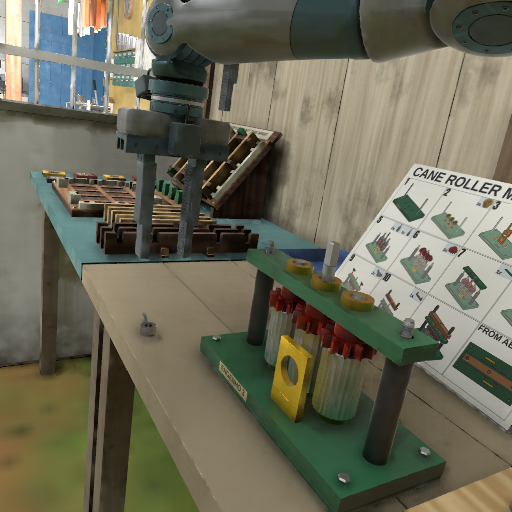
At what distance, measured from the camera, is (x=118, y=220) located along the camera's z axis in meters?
1.070

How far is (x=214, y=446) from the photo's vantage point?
45.5cm

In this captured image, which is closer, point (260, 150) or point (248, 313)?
point (248, 313)

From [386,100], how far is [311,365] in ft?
2.677

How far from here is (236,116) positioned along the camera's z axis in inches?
67.33

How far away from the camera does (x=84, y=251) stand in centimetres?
94.6

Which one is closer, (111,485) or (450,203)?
(450,203)

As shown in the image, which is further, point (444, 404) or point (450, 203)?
point (450, 203)

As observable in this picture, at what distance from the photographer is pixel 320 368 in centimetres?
47.8

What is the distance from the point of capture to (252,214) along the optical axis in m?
1.468

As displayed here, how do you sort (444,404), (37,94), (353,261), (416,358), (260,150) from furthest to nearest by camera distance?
(37,94)
(260,150)
(353,261)
(444,404)
(416,358)

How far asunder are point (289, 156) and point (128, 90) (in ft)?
15.673

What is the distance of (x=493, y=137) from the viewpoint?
0.863m

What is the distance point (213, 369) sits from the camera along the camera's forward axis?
23.20 inches

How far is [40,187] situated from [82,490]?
0.913 meters

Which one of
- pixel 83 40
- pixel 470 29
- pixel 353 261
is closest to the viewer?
pixel 470 29

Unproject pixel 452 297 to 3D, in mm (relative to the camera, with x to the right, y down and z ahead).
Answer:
(285, 60, 689)

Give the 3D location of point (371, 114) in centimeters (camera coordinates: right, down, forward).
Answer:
(27.4, -33.6, 112.7)

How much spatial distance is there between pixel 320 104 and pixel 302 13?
89.8 centimetres

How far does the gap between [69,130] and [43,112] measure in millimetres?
112

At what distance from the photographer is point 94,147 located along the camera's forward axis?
1.832m

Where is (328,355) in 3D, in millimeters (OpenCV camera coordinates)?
(71, 97, 463)

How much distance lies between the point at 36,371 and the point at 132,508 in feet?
2.702
